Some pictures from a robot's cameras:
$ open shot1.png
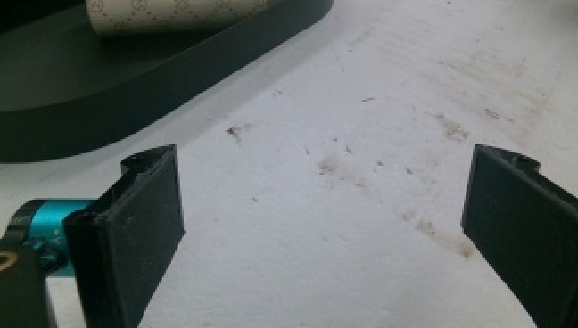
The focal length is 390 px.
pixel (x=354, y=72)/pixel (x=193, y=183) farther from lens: pixel (x=354, y=72)
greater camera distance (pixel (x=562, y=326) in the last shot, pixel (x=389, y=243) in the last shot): pixel (x=389, y=243) in the last shot
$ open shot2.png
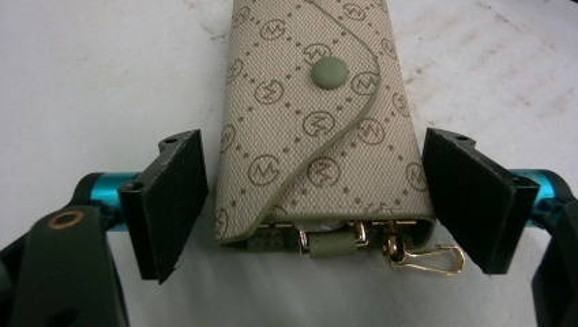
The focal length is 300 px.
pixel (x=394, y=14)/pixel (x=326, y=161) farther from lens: pixel (x=394, y=14)
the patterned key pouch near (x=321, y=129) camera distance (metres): 0.079
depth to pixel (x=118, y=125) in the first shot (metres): 0.181
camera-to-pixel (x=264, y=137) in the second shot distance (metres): 0.080
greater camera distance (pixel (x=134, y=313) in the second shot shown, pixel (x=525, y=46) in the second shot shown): pixel (x=525, y=46) in the second shot shown
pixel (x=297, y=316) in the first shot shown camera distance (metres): 0.135
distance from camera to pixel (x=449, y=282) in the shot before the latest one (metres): 0.148
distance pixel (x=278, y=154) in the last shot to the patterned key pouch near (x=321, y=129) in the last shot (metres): 0.013
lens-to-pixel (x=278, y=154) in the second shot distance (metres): 0.078
